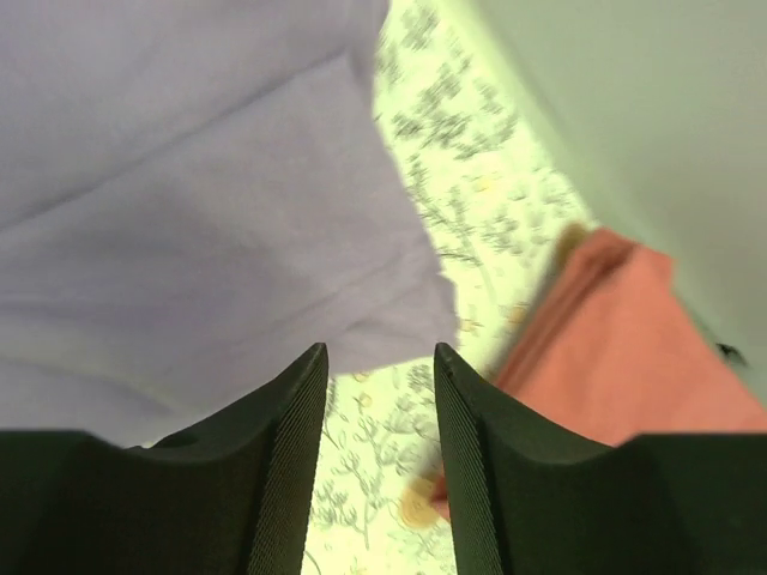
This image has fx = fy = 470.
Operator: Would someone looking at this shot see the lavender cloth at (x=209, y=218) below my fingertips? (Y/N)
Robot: N.
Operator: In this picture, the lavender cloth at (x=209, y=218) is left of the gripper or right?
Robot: To reach the lavender cloth, the hand has to go left.
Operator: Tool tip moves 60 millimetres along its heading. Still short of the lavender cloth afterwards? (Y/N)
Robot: Y
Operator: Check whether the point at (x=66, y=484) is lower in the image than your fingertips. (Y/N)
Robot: Y.
